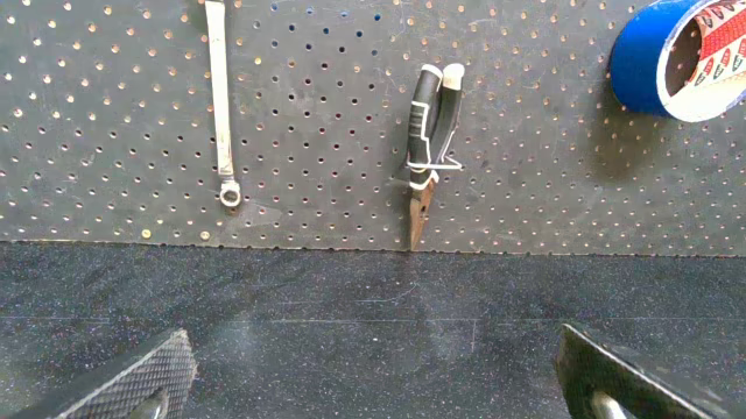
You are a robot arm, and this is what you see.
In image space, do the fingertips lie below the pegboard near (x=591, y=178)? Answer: Yes.
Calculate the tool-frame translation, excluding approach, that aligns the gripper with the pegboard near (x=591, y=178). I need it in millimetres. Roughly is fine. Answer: right 201 and down 61
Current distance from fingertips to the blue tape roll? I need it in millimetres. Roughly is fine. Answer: 333
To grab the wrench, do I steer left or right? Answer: left
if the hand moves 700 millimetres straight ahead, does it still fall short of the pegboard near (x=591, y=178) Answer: No.
